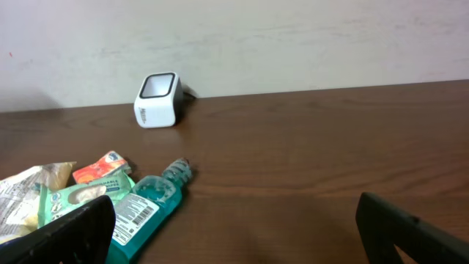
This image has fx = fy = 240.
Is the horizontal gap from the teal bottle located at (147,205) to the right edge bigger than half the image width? yes
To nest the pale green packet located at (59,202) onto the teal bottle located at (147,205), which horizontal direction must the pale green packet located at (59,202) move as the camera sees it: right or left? right
